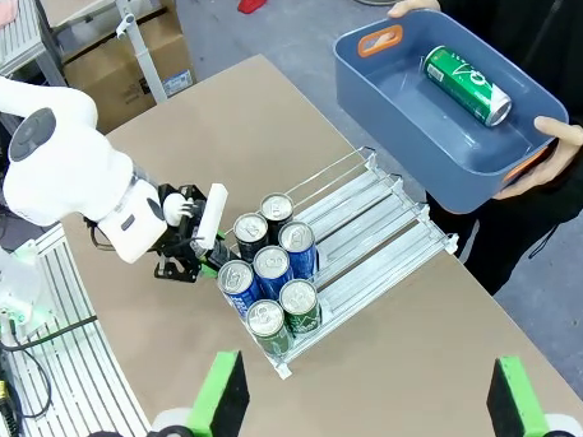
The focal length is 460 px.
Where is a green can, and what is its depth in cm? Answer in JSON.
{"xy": [447, 68], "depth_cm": 62.7}
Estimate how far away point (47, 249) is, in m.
0.939
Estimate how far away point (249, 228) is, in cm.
68.2
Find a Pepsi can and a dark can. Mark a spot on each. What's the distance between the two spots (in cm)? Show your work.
Pepsi can: at (272, 264), depth ≈ 63.9 cm
Dark can: at (300, 297), depth ≈ 61.9 cm
Difference across the image ≈ 6.1 cm
Depth difference = 63.9 - 61.9 = 2.0 cm
Total distance = √(difference across the image² + depth difference²) = √(6.1² + 2.0²) = 6.4 cm
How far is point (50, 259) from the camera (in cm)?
92.8
